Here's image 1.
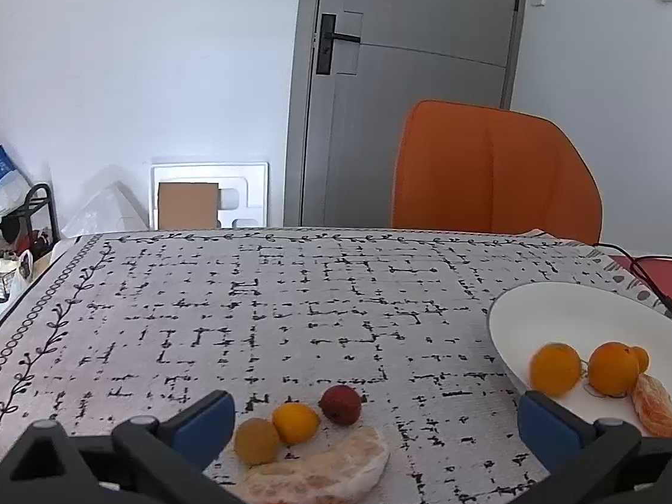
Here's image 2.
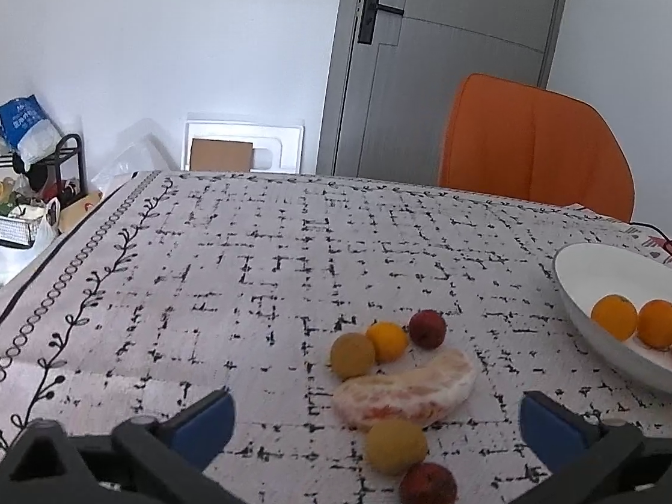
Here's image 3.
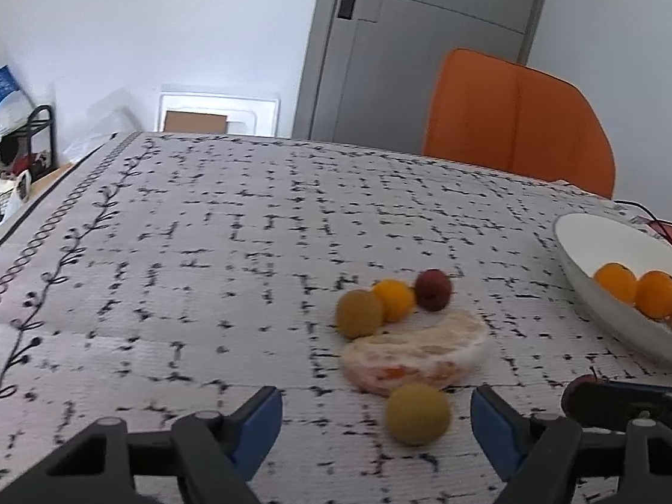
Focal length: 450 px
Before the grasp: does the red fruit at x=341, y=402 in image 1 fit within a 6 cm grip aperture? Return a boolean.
true

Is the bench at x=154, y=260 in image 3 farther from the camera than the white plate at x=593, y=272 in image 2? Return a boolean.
false

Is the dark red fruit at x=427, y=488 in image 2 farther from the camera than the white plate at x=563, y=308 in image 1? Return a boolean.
false

